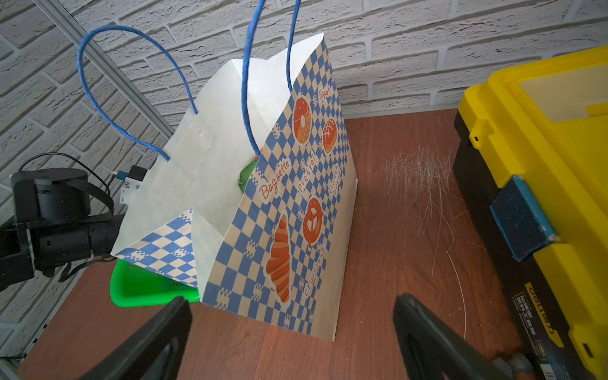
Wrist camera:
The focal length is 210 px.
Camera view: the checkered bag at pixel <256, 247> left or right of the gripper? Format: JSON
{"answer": "left"}
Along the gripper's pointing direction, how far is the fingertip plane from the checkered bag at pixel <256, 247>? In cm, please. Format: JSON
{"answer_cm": 6.3}
